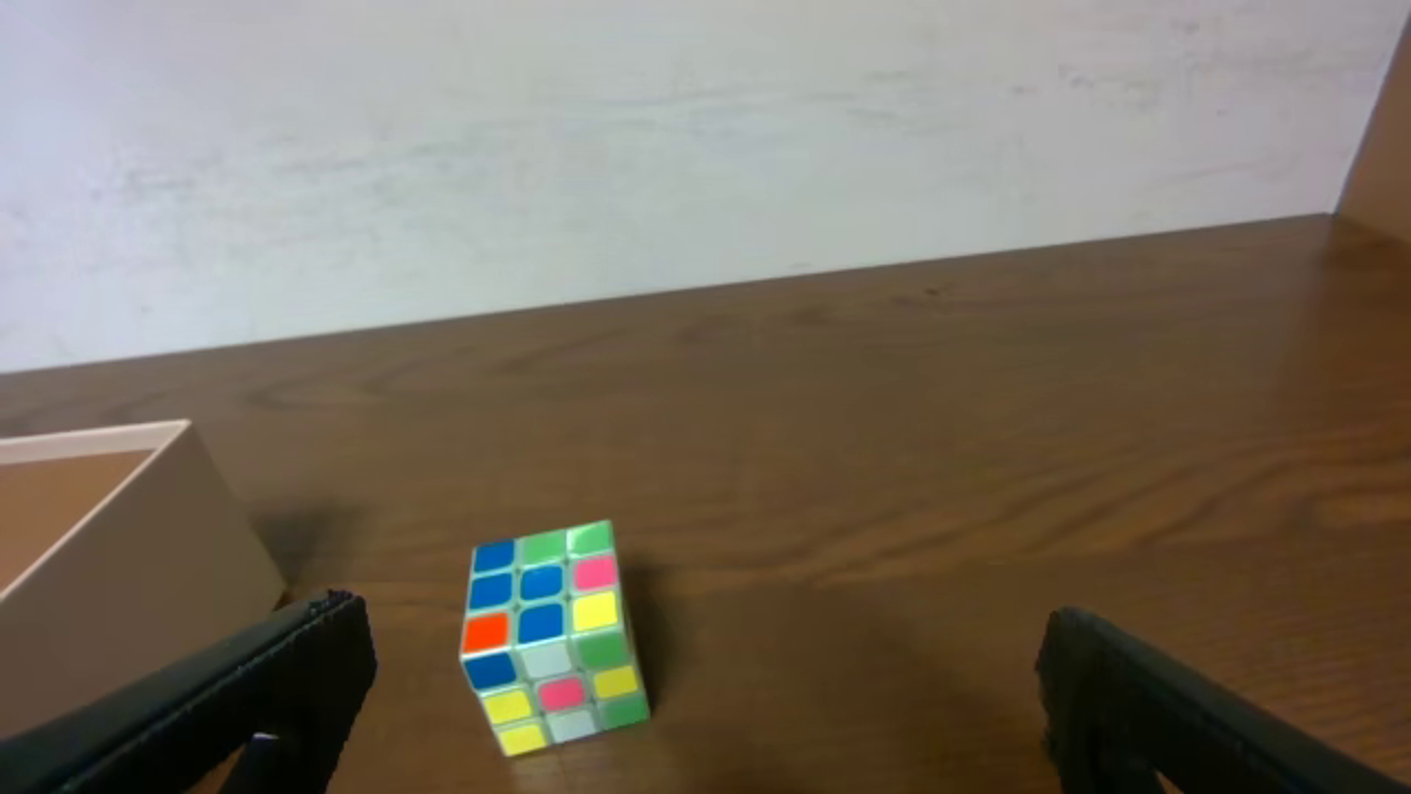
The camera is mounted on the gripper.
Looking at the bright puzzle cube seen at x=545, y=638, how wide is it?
about 0.055 meters
